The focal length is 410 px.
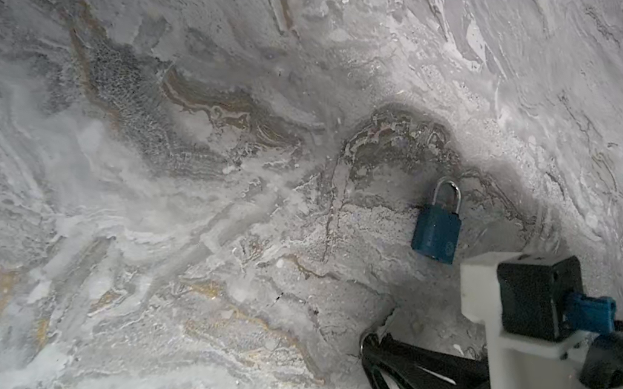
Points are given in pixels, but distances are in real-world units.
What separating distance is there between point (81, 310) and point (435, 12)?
313 millimetres

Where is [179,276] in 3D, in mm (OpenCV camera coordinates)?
(-73, 43, 230)

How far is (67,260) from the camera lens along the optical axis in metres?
0.206

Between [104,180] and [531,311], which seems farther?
[104,180]

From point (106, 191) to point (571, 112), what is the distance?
1.426ft

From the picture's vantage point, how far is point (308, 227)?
0.267m

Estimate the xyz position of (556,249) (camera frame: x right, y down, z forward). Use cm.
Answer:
(24.4, 5.1, 39.2)

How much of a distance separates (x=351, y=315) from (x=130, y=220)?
0.151 meters

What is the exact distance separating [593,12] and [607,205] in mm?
203

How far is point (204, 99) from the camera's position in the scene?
0.786 feet

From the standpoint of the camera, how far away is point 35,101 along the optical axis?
0.203 m

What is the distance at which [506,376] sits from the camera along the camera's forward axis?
178 mm

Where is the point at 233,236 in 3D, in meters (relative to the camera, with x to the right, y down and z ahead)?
(-0.046, 0.023, 0.244)

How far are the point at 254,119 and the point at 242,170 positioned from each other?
0.031 meters

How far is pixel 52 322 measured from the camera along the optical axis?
20.2cm

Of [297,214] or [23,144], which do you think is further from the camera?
[297,214]

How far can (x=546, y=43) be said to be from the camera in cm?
39.6

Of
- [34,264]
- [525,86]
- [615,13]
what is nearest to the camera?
[34,264]

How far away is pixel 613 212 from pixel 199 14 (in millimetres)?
470

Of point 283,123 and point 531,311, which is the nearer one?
point 531,311

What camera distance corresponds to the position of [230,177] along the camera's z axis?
24.5cm

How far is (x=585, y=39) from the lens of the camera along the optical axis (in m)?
0.430

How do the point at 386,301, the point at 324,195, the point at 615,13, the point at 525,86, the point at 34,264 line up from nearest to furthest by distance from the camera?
the point at 34,264
the point at 324,195
the point at 386,301
the point at 525,86
the point at 615,13
